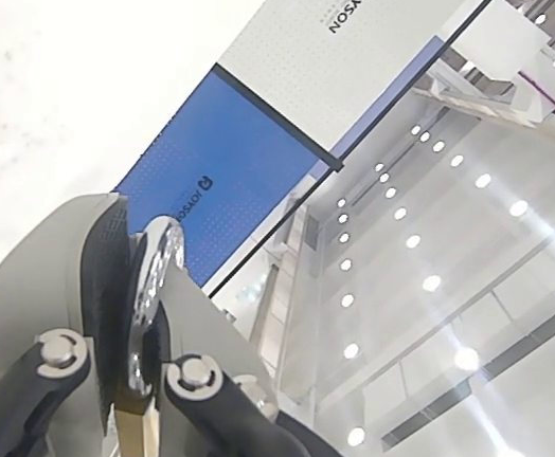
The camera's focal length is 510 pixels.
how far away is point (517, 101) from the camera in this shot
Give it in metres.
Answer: 10.377m
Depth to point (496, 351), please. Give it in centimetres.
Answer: 926.8cm
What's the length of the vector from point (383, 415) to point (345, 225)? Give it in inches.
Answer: 174.7in
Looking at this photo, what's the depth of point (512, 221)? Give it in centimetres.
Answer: 1035.9cm
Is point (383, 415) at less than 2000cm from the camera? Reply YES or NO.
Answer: YES
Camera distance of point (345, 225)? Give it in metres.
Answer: 12.439m
